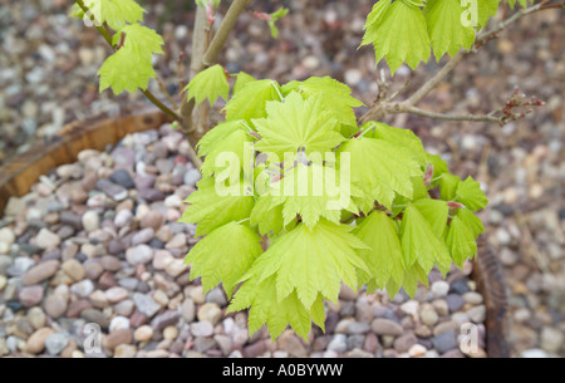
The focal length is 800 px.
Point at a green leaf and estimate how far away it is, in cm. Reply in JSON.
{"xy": [312, 261], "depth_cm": 37.7}
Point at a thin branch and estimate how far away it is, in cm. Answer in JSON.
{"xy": [441, 114], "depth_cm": 50.9}
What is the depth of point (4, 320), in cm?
54.7
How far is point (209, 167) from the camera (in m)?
0.407
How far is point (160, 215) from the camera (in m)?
0.606
